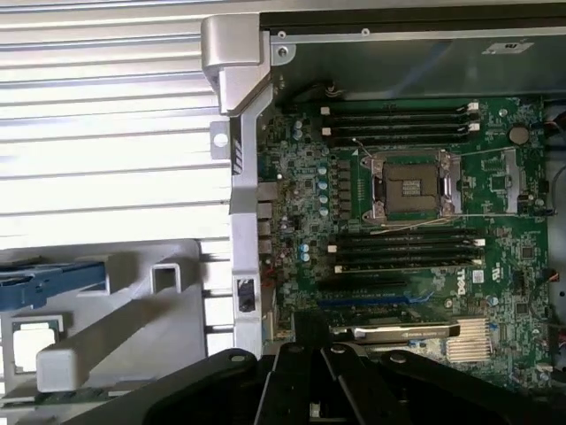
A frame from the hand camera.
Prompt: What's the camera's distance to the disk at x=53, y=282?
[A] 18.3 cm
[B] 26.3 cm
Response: B

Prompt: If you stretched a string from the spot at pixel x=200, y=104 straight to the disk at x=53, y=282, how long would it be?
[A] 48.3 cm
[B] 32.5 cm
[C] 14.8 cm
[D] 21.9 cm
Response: D

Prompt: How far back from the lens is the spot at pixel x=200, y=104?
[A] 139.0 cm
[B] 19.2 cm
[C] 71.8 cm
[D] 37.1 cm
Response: D

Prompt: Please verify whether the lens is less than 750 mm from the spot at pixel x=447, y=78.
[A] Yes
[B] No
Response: A

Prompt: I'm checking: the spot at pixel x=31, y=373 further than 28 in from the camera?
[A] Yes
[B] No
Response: B

